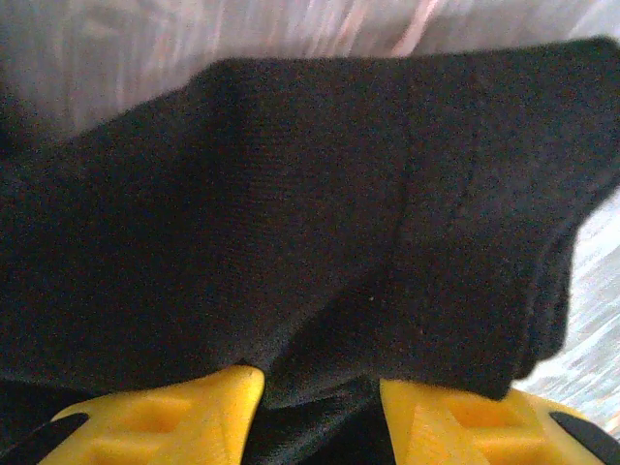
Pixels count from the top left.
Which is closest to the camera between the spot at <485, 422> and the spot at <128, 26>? the spot at <128, 26>
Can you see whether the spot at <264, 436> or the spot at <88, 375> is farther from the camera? the spot at <264, 436>
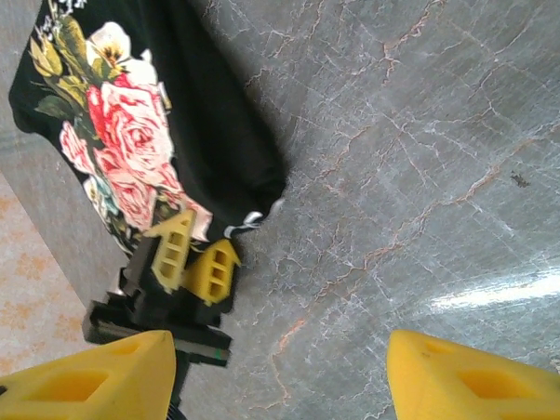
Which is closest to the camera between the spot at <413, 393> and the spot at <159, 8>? the spot at <413, 393>
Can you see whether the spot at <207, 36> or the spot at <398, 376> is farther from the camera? the spot at <207, 36>
